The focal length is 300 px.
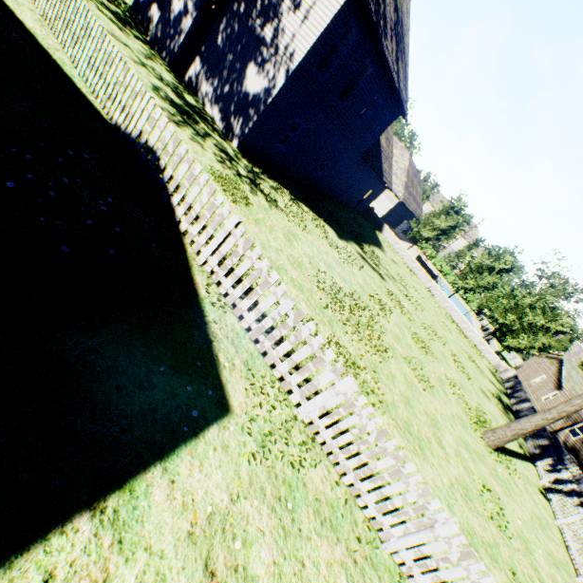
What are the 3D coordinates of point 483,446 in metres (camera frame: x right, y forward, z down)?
(7.45, 11.65, 6.02)

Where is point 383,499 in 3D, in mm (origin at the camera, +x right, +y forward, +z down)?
(1684, 5530, 3830)

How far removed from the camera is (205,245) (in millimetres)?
6812

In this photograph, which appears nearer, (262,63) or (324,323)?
(324,323)

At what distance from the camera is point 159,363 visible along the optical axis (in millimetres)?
4160

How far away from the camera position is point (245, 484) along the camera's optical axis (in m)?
3.92

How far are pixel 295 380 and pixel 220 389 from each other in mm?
1389

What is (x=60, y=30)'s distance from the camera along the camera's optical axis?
777 cm

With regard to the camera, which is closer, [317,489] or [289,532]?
[289,532]

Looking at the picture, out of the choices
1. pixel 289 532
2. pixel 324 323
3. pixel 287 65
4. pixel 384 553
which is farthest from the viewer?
pixel 287 65

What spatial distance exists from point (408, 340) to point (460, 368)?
6.56 metres

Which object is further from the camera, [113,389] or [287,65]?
[287,65]

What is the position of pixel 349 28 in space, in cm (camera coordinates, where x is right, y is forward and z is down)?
(225, 1173, -1008)

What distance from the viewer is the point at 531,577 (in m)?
7.73

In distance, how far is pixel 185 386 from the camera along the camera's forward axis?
421 centimetres

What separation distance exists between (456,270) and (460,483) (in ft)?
266

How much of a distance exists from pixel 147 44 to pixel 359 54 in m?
9.51

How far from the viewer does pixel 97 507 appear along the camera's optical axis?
2.79 metres

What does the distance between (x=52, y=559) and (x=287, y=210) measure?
12.1 m

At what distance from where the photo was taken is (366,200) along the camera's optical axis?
2898cm

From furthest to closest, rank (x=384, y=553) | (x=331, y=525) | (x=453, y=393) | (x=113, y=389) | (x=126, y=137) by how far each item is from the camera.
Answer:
(x=453, y=393)
(x=126, y=137)
(x=384, y=553)
(x=331, y=525)
(x=113, y=389)

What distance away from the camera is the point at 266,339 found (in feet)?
18.4

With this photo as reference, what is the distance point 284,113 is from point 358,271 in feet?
25.8
